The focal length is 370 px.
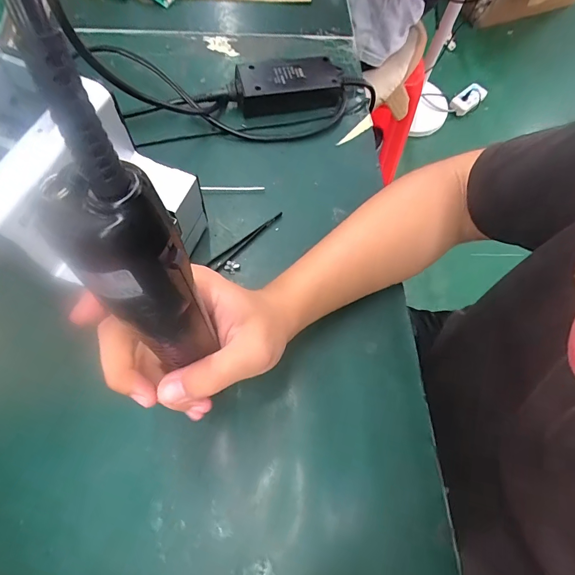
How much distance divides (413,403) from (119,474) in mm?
251

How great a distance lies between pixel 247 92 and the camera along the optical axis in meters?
0.423

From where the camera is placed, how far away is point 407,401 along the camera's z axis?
333 millimetres

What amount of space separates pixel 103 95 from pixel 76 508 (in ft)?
0.999

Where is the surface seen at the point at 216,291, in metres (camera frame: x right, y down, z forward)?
(-0.043, 0.002, 0.224)

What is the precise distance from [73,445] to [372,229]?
0.987 feet

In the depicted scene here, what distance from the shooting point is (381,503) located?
305mm

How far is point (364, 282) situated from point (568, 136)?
183 millimetres

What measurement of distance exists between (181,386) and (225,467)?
0.463ft

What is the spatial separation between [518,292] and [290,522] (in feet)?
0.883

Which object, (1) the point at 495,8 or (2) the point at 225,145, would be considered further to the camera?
(1) the point at 495,8

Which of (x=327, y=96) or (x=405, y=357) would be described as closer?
(x=405, y=357)

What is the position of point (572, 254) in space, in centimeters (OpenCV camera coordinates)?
(19.4, -2.3, 25.4)

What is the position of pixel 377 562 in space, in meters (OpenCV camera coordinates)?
(0.070, 0.214, 0.291)

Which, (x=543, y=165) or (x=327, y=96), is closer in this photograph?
(x=543, y=165)

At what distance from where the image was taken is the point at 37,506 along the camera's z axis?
0.283 m

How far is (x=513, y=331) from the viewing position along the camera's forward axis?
0.330 meters

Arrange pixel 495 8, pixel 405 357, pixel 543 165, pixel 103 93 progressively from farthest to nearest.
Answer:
pixel 495 8, pixel 405 357, pixel 543 165, pixel 103 93

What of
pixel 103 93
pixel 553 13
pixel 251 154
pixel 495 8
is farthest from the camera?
pixel 553 13

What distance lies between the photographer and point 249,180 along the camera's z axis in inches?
16.17

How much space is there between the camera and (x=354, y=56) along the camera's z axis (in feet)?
1.605

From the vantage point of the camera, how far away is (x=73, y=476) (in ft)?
0.954

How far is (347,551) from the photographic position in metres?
0.292
